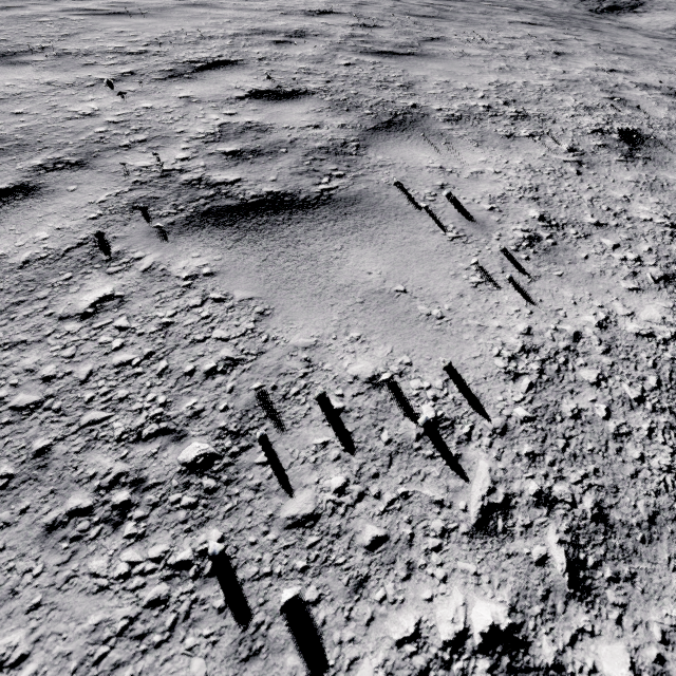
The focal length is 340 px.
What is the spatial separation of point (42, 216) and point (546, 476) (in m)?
2.50

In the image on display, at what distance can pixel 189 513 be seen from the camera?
0.93 meters

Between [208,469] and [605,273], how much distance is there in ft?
6.66

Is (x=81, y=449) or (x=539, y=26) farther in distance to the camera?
(x=539, y=26)

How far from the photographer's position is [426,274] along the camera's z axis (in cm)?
163

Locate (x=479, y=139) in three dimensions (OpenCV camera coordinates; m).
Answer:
(1.17, -1.64, 2.79)

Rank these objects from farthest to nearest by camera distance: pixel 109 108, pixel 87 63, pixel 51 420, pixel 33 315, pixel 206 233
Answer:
pixel 87 63 > pixel 109 108 > pixel 206 233 > pixel 33 315 > pixel 51 420

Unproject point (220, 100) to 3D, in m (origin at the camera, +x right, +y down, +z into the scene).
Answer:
(-1.02, -2.04, 2.91)

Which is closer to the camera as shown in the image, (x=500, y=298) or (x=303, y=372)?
(x=303, y=372)

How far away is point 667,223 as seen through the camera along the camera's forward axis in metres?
2.10

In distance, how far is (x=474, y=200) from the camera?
2.13 m

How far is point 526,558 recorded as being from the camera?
92cm

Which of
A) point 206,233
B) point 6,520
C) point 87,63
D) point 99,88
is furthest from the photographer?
point 87,63

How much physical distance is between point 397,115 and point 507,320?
2476 mm

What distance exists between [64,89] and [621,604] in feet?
15.2

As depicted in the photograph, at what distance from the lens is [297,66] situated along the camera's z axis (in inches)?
147

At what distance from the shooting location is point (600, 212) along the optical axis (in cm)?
213

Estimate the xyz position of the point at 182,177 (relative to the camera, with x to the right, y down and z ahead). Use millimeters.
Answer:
(-954, -980, 2070)

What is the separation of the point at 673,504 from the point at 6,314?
2.41 meters

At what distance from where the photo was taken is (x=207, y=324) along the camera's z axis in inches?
53.2

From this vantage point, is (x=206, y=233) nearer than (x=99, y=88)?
Yes

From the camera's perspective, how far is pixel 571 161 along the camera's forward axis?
8.64ft

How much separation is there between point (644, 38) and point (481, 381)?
14.7 metres
